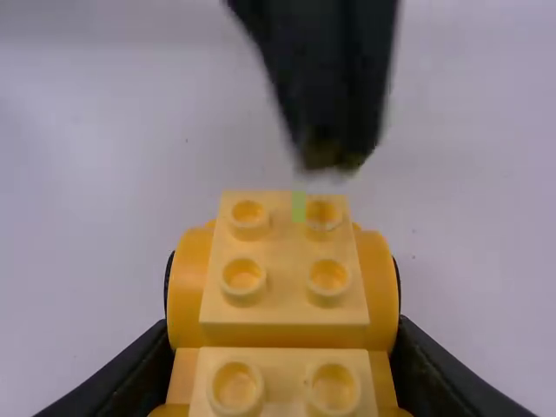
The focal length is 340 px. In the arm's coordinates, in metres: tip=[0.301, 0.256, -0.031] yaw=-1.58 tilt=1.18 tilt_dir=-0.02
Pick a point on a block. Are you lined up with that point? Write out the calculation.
Block: at (240, 381)
Spot straight below the gripper: (281, 337)
Gap right in the picture ~ -0.007 m
Gap up in the picture ~ -0.020 m
Picture right, in the arm's axes = (cos(yaw), sin(yaw)) = (cos(-1.58), sin(-1.58)) = (-0.009, -1.000)
Picture up, in the arm's axes = (-sin(yaw), cos(yaw)) = (1.000, -0.009)
Move = gap right * picture right + gap up * picture up = -0.007 * (-0.009, -1.000) + (-0.020) * (1.000, -0.009) = (-0.020, 0.007) m
New position = tip + move = (0.301, 0.256) + (-0.020, 0.007) = (0.281, 0.263) m
Length of the move = sqrt((-0.020)**2 + 0.007**2) = 0.021 m
Lined up (within 0.02 m)? 0.021 >= 0.02, so no
